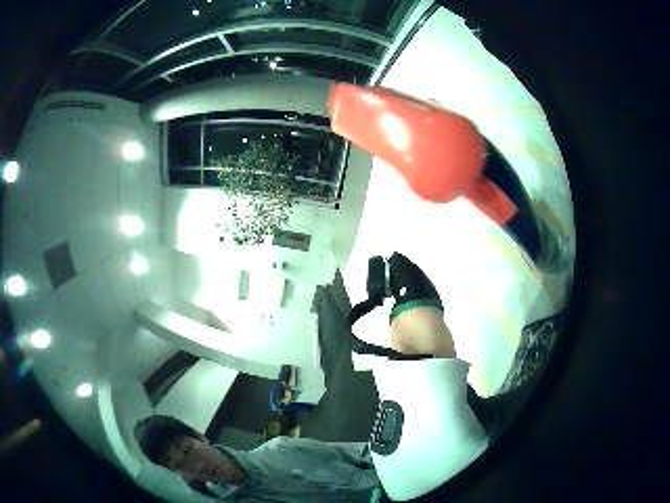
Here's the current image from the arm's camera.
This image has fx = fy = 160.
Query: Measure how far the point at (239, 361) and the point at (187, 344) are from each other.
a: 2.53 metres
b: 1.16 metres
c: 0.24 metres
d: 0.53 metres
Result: b
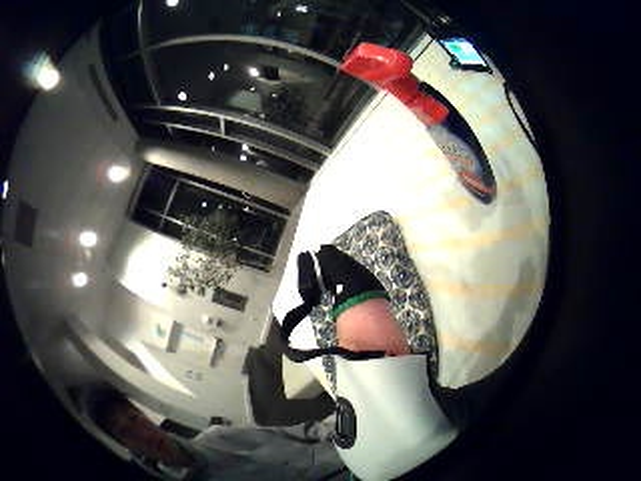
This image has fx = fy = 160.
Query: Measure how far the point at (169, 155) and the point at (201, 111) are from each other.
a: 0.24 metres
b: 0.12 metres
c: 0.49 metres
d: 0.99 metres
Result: d
